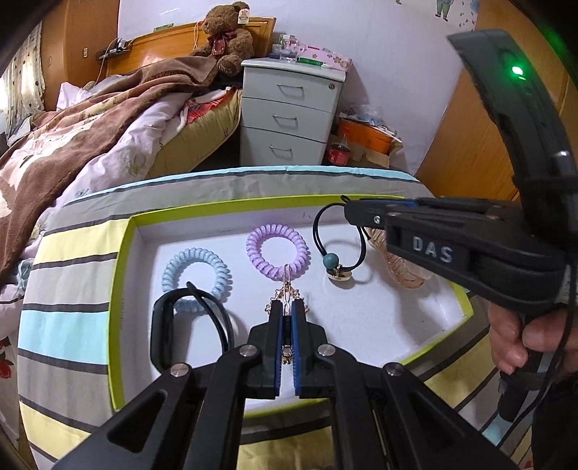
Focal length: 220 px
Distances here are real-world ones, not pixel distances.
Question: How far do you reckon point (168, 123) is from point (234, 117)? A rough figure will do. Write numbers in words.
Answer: thirteen inches

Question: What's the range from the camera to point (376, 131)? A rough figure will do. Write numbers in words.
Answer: thirty-seven inches

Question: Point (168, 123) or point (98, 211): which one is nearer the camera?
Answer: point (98, 211)

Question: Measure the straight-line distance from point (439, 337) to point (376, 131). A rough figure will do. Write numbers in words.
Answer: forty-three inches

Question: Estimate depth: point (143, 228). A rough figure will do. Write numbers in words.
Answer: six inches

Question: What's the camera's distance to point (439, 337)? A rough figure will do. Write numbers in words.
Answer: five inches

